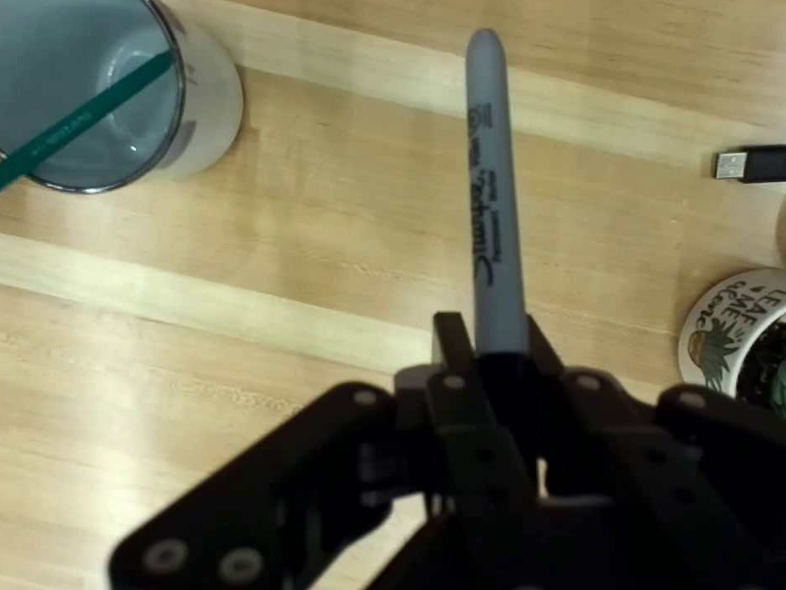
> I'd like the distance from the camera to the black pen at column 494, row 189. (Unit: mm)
157 millimeters.
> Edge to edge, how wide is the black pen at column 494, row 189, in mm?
11 millimeters.
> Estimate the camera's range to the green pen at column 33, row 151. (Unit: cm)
20.3 centimeters.
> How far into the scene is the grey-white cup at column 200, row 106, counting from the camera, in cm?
22.0 centimeters.
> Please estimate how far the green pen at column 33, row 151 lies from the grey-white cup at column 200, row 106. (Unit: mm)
57 millimeters.
